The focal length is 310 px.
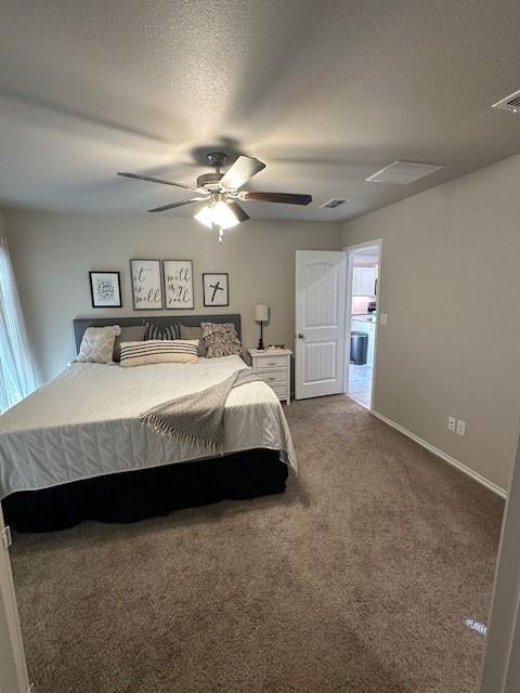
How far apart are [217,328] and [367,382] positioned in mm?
2730

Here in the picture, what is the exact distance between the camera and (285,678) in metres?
1.24

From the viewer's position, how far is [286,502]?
7.47 ft

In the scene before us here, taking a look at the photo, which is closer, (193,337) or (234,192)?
(234,192)

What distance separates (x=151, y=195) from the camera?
2.94 m

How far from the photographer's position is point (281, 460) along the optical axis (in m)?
2.38

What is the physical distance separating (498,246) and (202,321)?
10.2ft

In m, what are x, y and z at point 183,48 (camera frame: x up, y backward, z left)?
(1.11, -1.16, 0.28)

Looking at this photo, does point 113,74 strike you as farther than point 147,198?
No

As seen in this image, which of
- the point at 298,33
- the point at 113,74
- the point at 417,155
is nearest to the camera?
the point at 298,33

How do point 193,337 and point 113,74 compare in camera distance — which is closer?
point 113,74

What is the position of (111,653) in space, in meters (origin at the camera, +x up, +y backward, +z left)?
(-1.32, -1.34, 0.64)

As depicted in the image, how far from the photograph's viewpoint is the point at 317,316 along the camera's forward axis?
13.9ft

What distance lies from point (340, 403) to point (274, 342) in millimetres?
1230

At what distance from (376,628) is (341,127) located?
8.26 feet

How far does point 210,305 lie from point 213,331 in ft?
1.44

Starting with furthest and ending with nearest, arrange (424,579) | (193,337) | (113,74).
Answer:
(193,337) > (424,579) > (113,74)

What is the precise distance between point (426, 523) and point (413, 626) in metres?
0.74

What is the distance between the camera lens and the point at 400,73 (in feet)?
4.23

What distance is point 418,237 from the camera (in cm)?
303

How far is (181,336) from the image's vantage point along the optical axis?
12.7 ft

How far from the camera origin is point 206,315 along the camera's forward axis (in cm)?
411

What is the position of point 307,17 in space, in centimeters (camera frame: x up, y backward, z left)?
(108, -103, -16)
